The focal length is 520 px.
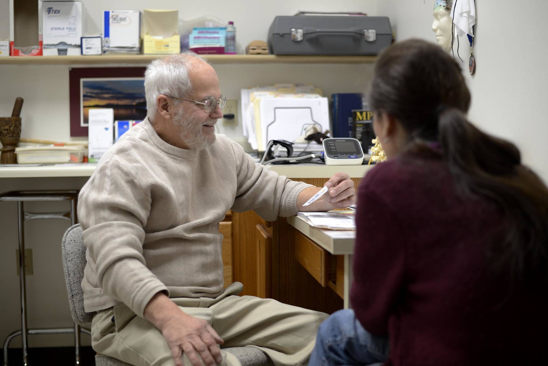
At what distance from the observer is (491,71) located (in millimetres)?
1753

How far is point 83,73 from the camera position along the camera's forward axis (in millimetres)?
2663

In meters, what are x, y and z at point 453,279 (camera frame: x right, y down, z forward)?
(0.23, 0.12, 0.67)

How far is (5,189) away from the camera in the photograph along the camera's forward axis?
2.61m

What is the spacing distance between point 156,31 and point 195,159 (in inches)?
53.9

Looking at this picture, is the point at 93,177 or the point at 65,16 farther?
the point at 65,16

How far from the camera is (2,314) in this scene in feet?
8.59

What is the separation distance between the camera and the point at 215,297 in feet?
4.39

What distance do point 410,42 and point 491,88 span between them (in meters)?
1.10

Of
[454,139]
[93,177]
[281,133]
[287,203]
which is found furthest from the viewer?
[281,133]

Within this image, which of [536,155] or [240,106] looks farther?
[240,106]

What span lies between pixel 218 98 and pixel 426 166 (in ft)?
2.83

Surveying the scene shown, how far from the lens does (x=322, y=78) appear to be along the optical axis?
110 inches

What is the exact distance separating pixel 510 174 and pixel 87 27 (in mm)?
2444

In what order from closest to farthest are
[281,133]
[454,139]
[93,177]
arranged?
[454,139], [93,177], [281,133]

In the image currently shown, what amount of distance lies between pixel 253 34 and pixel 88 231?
72.9 inches

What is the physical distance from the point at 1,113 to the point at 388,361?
2520 millimetres

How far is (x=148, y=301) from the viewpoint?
3.49 feet

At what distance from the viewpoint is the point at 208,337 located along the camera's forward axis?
3.41 ft

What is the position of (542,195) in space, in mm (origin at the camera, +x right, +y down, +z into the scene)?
(350, 16, 679)

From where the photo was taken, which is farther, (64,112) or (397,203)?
(64,112)

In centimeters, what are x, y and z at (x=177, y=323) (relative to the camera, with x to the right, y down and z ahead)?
(-19, 28, 104)

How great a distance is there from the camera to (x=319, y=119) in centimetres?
253
